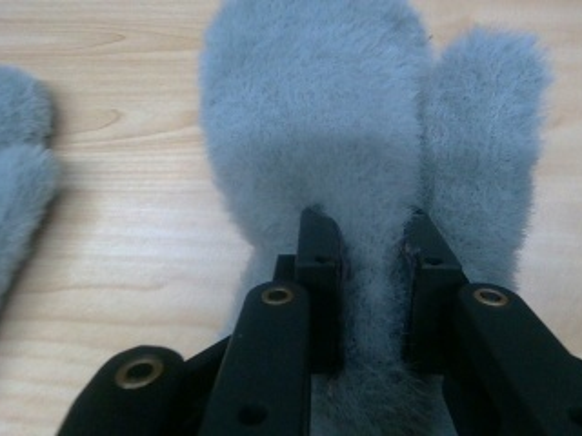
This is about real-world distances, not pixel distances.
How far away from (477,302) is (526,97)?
0.07 meters

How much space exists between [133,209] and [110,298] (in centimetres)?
4.3

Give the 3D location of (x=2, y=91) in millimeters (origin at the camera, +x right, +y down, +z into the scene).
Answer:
(-142, -63, 206)

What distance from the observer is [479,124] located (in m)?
0.11

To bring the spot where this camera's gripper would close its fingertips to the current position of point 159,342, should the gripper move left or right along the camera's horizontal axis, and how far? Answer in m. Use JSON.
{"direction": "left", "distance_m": 0.071}

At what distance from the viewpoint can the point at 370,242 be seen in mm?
92

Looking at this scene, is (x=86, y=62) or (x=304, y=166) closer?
(x=304, y=166)

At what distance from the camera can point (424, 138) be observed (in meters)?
0.11

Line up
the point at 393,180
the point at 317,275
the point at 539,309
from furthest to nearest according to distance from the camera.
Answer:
the point at 539,309
the point at 393,180
the point at 317,275

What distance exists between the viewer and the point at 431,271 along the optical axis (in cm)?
7.2

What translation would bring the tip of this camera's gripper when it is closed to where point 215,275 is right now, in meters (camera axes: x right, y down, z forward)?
(-0.050, 0.019, 0.064)

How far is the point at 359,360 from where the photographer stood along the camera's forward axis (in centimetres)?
8.1

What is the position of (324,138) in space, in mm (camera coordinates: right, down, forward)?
(9, -20, 101)

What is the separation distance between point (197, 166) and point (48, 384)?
0.11m

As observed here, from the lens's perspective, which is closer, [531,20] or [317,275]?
[317,275]

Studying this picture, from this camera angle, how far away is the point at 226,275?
0.17 meters

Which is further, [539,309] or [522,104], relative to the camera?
[539,309]

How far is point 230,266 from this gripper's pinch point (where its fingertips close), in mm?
80

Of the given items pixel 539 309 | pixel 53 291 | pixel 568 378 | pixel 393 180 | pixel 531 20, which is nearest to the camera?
pixel 568 378

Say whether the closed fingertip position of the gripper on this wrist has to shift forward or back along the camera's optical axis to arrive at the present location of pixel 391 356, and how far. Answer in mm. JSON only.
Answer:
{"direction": "back", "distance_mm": 32}

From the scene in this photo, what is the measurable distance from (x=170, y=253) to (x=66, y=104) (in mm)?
120

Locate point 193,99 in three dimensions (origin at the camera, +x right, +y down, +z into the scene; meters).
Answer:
(-0.054, -0.067, 0.226)

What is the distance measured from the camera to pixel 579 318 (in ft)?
0.49

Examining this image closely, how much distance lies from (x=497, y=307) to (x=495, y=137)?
0.06 meters

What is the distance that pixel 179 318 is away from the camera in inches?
6.63

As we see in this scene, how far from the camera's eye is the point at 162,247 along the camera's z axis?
0.604ft
